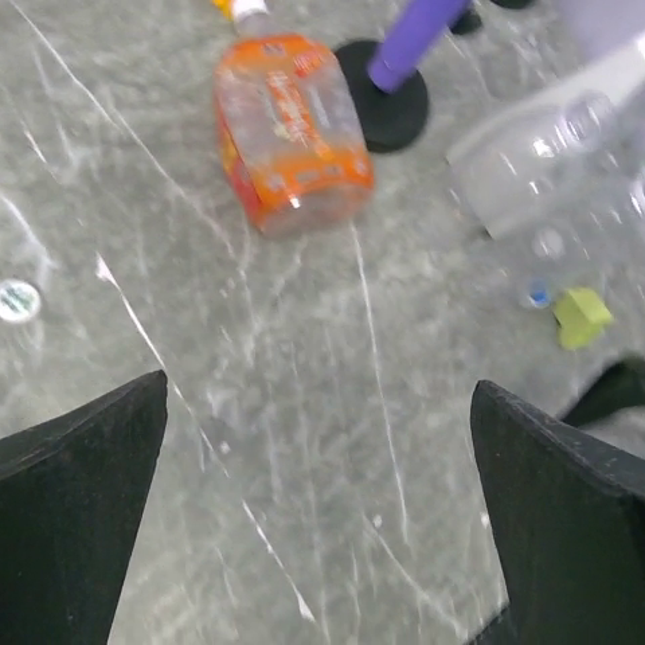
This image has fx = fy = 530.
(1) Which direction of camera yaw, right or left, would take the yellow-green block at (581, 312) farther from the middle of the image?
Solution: left
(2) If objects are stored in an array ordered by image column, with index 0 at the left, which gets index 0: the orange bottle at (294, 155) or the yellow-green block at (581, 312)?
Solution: the orange bottle
